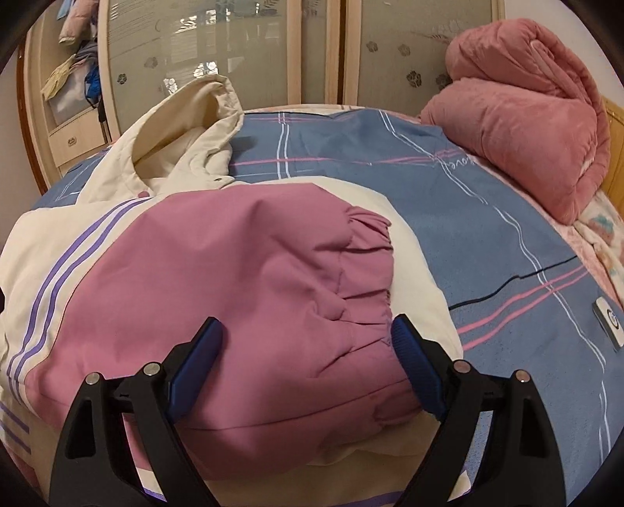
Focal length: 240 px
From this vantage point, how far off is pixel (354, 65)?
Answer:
27.7 inches
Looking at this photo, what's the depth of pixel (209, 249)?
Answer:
4.3 inches
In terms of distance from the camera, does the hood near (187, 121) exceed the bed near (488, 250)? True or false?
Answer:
True
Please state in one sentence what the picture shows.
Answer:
The picture shows a gripper with two dark fingers positioned around a bundled pink and cream garment on a bed.
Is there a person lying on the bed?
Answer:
No, nobody is lying on the bed.
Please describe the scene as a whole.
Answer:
A bundled pink and cream garment with purple stripes lies on a bed covered in blue fabric with pink and white lines, and the black jaws of a gripper are in front of it. A rolled pink quilt or blanket rests on the bed to the right. Behind the bed stands a wardrobe with wood-framed, translucent doors and an open section holding clothes.
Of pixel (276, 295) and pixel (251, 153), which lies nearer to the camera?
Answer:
Pixel (276, 295)
